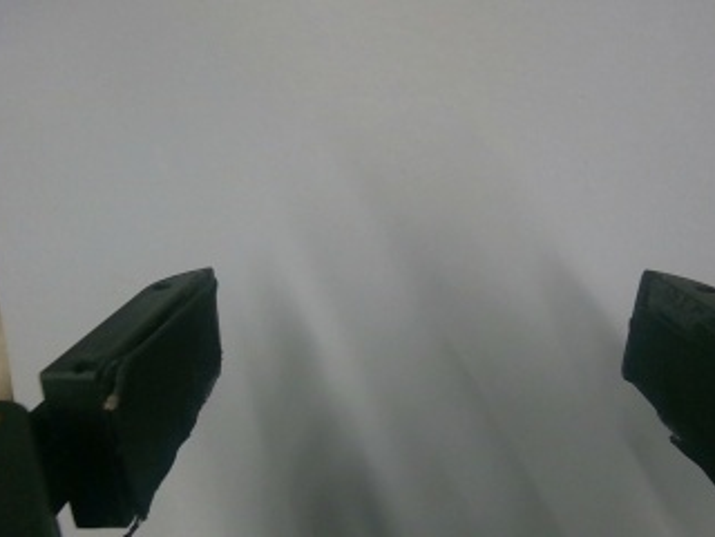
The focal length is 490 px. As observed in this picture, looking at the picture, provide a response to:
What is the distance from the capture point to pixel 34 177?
6.51 inches

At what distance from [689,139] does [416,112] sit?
10.0cm

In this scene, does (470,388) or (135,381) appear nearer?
(135,381)

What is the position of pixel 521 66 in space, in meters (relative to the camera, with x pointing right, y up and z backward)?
(0.065, 0.080, -0.190)

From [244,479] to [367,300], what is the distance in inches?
2.30

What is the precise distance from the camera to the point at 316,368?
136 millimetres

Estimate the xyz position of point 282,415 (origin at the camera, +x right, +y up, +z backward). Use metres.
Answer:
(-0.020, -0.039, -0.131)

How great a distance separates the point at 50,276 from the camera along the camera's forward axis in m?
0.148

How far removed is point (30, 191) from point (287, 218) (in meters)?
0.086

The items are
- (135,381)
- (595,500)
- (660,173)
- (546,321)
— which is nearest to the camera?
(135,381)

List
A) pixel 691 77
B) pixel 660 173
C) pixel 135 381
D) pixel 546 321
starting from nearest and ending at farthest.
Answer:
1. pixel 135 381
2. pixel 546 321
3. pixel 660 173
4. pixel 691 77

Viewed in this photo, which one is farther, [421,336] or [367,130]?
[367,130]

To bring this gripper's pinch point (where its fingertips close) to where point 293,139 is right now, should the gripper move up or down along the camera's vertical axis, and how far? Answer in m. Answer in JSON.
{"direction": "up", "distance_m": 0.054}

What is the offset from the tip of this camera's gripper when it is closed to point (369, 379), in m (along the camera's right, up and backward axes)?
(-0.009, -0.022, -0.023)

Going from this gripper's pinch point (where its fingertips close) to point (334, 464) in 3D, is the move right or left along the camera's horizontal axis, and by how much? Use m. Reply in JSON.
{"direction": "left", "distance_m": 0.018}

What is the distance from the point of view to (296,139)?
173mm

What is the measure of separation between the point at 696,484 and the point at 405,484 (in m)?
0.076

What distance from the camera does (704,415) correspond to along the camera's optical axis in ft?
0.238

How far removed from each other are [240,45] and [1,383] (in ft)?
0.529

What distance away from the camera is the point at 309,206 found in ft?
0.525

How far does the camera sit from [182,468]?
12.5 cm

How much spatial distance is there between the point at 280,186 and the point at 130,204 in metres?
0.049

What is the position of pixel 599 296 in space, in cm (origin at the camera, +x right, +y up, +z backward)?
(7.4, -0.9, -14.6)

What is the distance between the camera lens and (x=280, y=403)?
0.132 m

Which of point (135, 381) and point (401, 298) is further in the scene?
point (401, 298)

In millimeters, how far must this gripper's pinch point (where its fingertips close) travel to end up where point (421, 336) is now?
31

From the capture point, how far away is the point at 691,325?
0.075 meters
